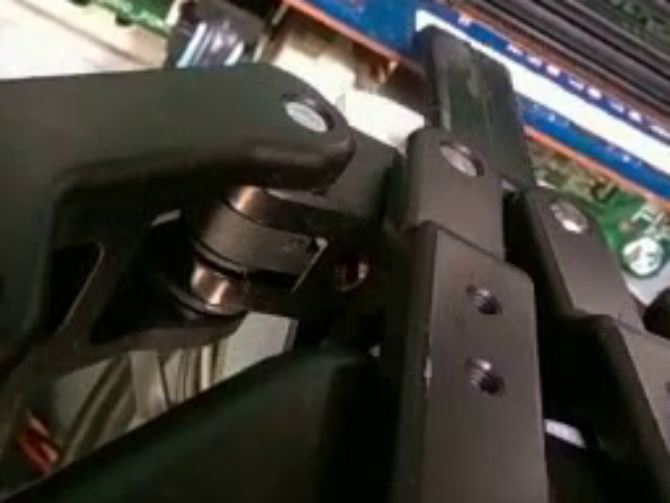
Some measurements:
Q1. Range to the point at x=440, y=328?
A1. 3.4 inches

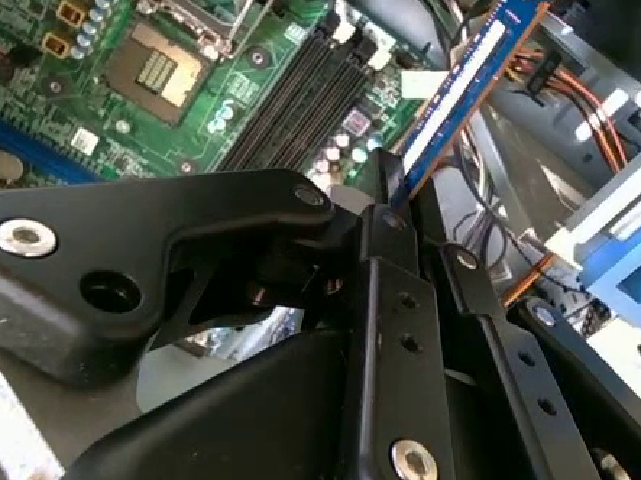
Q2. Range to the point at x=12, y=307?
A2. 2.6 inches

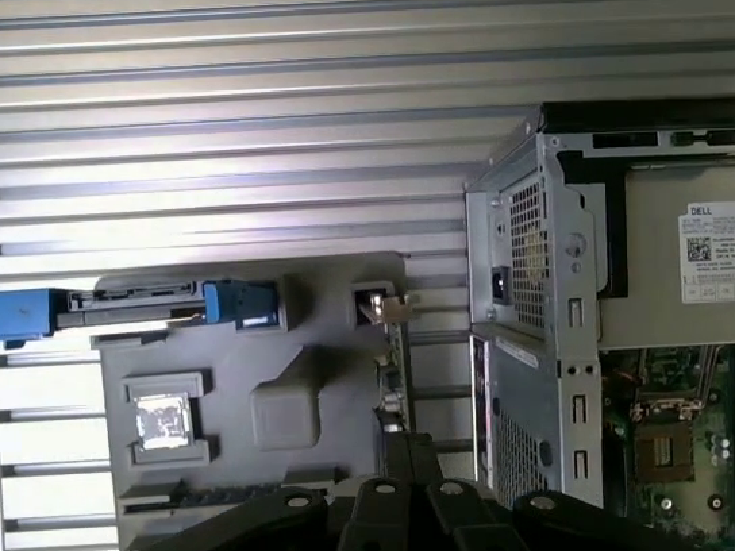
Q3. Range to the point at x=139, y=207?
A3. 14.9 inches

